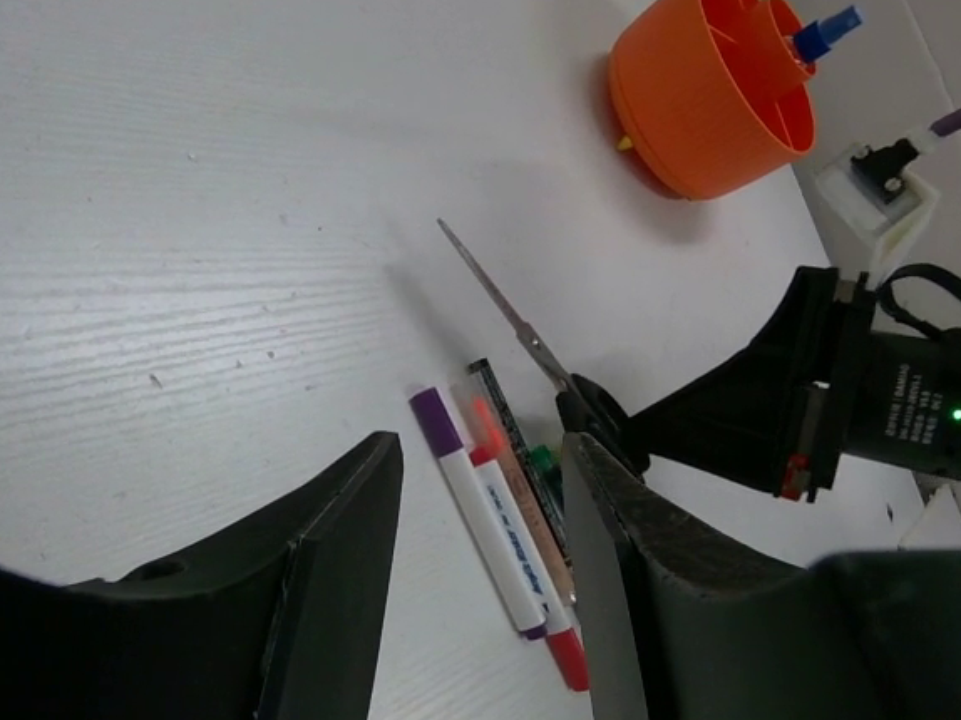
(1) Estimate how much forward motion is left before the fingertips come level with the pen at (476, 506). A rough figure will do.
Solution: Looks like 6 cm.
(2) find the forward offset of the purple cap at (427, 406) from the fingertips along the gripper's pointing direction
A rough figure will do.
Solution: 9 cm ahead.
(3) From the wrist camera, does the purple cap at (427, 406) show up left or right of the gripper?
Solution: left
